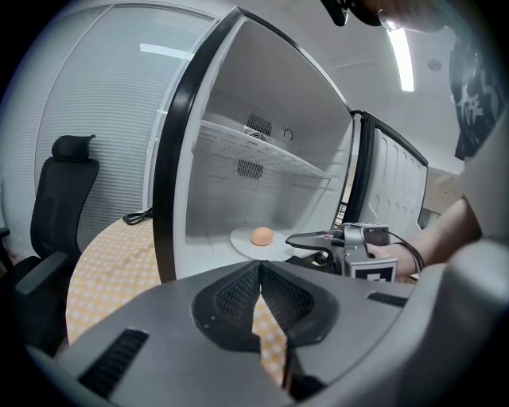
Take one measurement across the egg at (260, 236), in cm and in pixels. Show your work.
True size ≈ 5.0 cm
Endpoints: (250, 236), (273, 236)
Size in the image = 273 - 250 = 23 px
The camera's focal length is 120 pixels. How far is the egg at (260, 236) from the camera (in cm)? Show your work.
Depth = focal length · true size / size in the image = 120 · 5.0 / 23 = 26.1 cm
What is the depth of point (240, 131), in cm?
31.1
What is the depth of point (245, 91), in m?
0.24
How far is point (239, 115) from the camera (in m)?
0.30
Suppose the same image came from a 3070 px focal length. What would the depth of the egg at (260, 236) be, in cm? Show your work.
Depth = focal length · true size / size in the image = 3070 · 5.0 / 23 = 667.4 cm
